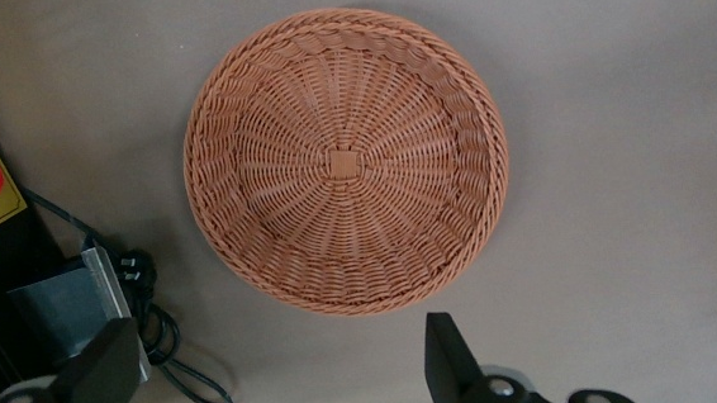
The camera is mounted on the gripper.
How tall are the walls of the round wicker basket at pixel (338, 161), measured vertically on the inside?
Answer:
5 cm
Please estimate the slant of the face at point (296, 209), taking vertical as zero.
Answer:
89 degrees
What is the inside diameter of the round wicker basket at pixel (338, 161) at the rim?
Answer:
27 cm
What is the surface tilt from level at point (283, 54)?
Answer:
60 degrees
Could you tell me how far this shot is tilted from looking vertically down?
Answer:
23 degrees
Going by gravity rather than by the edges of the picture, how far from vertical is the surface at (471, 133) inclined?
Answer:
26 degrees
